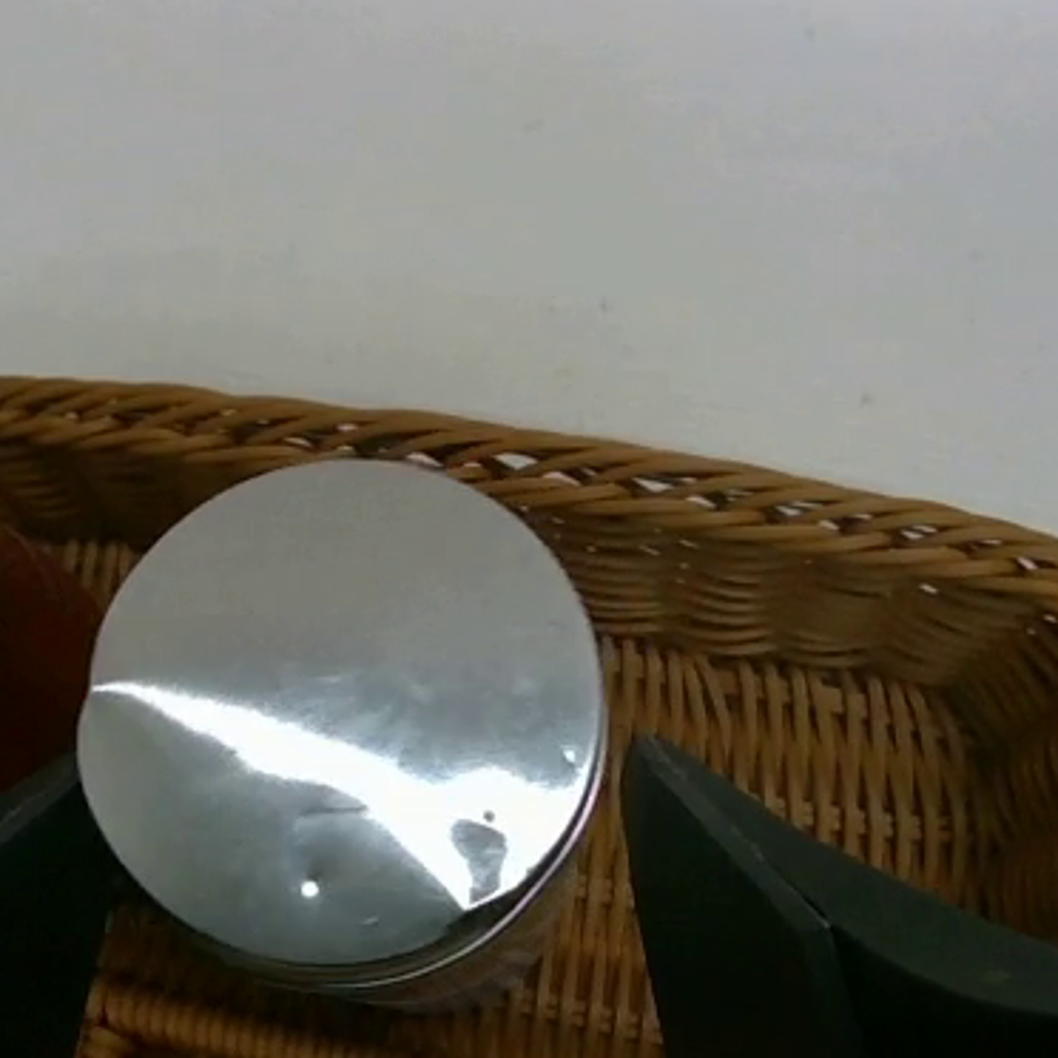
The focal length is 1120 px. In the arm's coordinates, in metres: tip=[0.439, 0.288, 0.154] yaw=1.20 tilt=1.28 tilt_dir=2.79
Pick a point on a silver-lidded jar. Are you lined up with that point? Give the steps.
Silver-lidded jar: pixel (339, 715)
Spot straight below the gripper: (368, 768)
Error right in the image: about 0.001 m
Error up in the image: about -0.004 m
Image right, in the arm's axes = (cos(yaw), sin(yaw)) = (cos(1.20), sin(1.20)) = (0.362, 0.932)
Image up, in the arm's axes = (-sin(yaw), cos(yaw)) = (-0.932, 0.362)
Move = error right * image right + error up * image up = 0.001 * (0.362, 0.932) + (-0.004) * (-0.932, 0.362) = (0.004, -0.001) m
Target = tip + move = (0.439, 0.288) + (0.004, -0.001) = (0.443, 0.287) m
Length of the move = sqrt(0.004^2 + (-0.001)^2) = 0.004 m
Lined up (within 0.02 m)? 0.004 < 0.02, so yes
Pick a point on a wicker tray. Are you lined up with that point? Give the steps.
Wicker tray: pixel (857, 587)
Spot straight below the gripper: (368, 768)
Error right in the image: about 0.093 m
Error up in the image: about 0.056 m
Image right, in the arm's axes = (cos(yaw), sin(yaw)) = (cos(1.20), sin(1.20)) = (0.362, 0.932)
Image up, in the arm's axes = (-sin(yaw), cos(yaw)) = (-0.932, 0.362)
Move = error right * image right + error up * image up = 0.093 * (0.362, 0.932) + 0.056 * (-0.932, 0.362) = (-0.019, 0.107) m
Target = tip + move = (0.439, 0.288) + (-0.019, 0.107) = (0.420, 0.395) m
Length of the move = sqrt((-0.019)^2 + 0.107^2) = 0.109 m
Lined up (within 0.02 m)? 0.109 >= 0.02, so no
